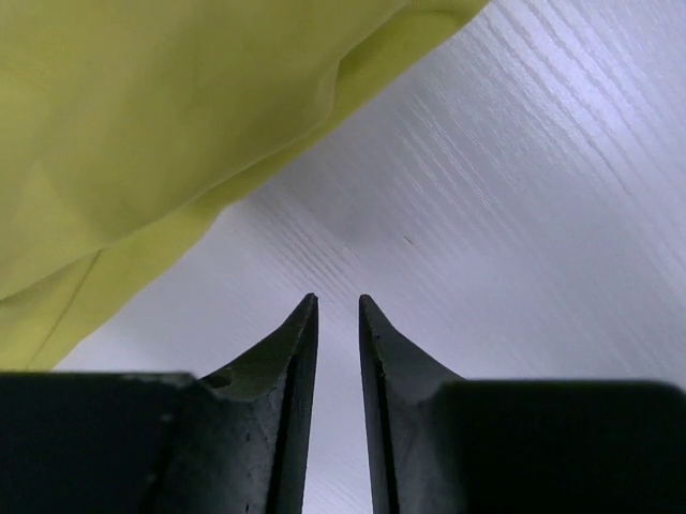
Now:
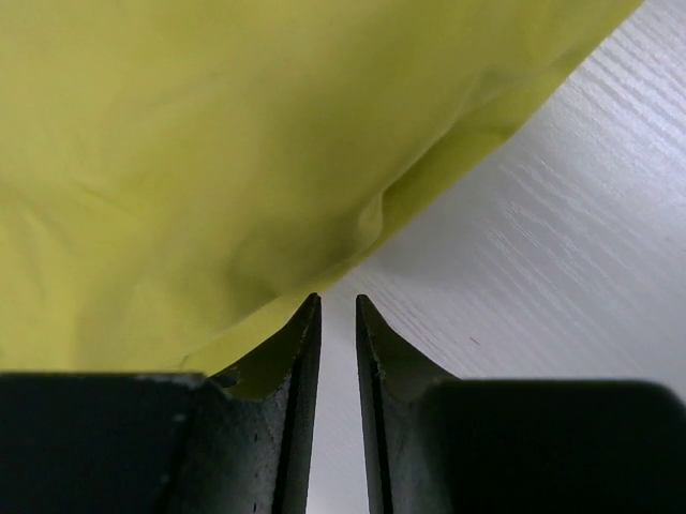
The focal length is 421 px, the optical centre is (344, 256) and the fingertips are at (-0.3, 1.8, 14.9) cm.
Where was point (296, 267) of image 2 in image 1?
[237, 146]
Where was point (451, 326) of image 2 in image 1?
[385, 224]
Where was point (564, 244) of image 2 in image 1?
[500, 142]
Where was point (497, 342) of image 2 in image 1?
[428, 240]
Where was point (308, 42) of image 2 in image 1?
out of view
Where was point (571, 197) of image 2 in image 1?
[513, 94]
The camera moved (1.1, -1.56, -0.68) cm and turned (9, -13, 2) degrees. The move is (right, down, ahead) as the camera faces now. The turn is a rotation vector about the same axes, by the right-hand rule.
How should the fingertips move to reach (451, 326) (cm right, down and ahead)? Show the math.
Same point in image 1: (385, 224)
Lens distortion: small
Without the rotation = (385, 224) rotated by (-9, 13, -2) degrees = (486, 287)
Shift in y = 287 - 326 = -39 px
Pixels from centre = 287 - 256 = 31 px
Depth = (focal length * move down - pixels from centre * move ahead) / shift = (421 * (-1.56) - 31 * (-0.68)) / (-39) = (-656.76 - (-21.08)) / (-39) = -635.68 / (-39) = 16.3 cm
Right of the camera = (x - centre x) * depth / focal length = (451 - 344) * 16.3 / 421 = 4.1 cm
Down from the camera = (y - centre y) * depth / focal length = (326 - 256) * 16.3 / 421 = 2.7 cm
Offset = (right, down, depth) - fingertips = (4.1, 2.7, 16.3) - (-0.3, 1.8, 14.9) = (4.4, 0.9, 1.4) cm
Is that point where the fingertips would close? maybe
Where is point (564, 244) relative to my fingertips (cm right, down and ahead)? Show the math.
Same point in image 1: (500, 142)
Lens distortion: small
Without the rotation = (500, 142) rotated by (-9, 13, -2) degrees = (610, 194)
Shift in y = 194 - 244 = -50 px
Pixels from centre = 194 - 256 = -62 px
Depth = (focal length * move down - pixels from centre * move ahead) / shift = (421 * (-1.56) - (-62) * (-0.68)) / (-50) = (-656.76 - 42.16) / (-50) = -698.92 / (-50) = 14.0 cm
Right of the camera = (x - centre x) * depth / focal length = (564 - 344) * 14.0 / 421 = 7.3 cm
Down from the camera = (y - centre y) * depth / focal length = (244 - 256) * 14.0 / 421 = -0.4 cm
Offset = (right, down, depth) - fingertips = (7.3, -0.4, 14.0) - (-0.3, 1.8, 14.9) = (7.6, -2.2, -0.9) cm
Is that point where the fingertips would close? no
